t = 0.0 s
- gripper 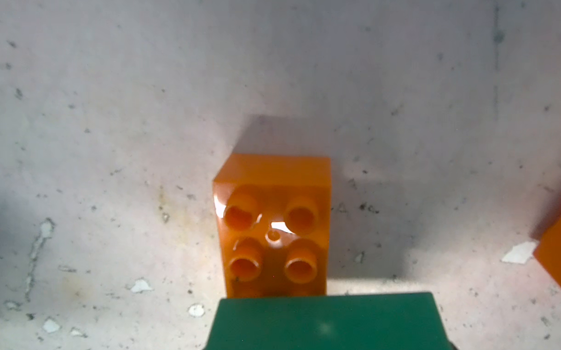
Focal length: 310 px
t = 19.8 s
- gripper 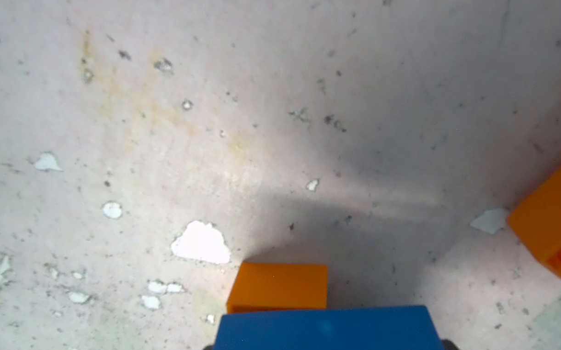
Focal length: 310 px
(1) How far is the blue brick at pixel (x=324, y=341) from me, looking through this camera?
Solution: About 8.2 cm
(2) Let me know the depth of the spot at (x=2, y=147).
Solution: About 11.4 cm
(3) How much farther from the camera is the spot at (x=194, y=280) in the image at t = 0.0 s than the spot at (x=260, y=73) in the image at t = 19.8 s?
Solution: 3.9 cm
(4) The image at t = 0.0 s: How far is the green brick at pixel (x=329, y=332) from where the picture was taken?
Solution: About 7.8 cm
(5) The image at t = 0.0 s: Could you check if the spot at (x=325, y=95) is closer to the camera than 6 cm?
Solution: Nope
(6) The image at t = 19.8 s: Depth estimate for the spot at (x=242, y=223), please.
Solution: About 11.2 cm
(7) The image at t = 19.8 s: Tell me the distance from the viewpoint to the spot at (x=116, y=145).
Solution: About 10.7 cm
